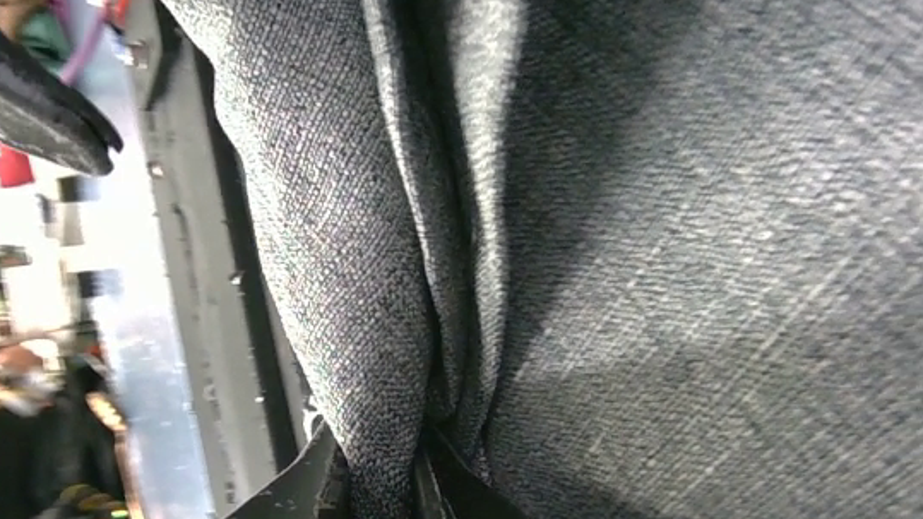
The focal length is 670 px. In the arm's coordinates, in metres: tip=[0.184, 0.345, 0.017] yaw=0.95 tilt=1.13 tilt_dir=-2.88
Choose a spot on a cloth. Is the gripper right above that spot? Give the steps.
Cloth: pixel (588, 178)
Where the gripper would land: (432, 415)
Gap right in the picture ≈ 0.046 m
Gap up in the picture ≈ 0.054 m
Picture right, in the arm's axes = (cos(yaw), sin(yaw)) = (cos(0.95), sin(0.95)) = (0.582, 0.813)
Picture up, in the arm's axes = (-sin(yaw), cos(yaw)) = (-0.813, 0.582)
Move = gap right × picture right + gap up × picture up = 0.046 × (0.582, 0.813) + 0.054 × (-0.813, 0.582) = (-0.017, 0.069) m
Goal = tip + move = (0.184, 0.345) + (-0.017, 0.069) = (0.167, 0.414) m
Distance to move = √((-0.017)² + 0.069²) = 0.071 m
Lined up (within 0.02 m)? 0.071 ≥ 0.02, so no
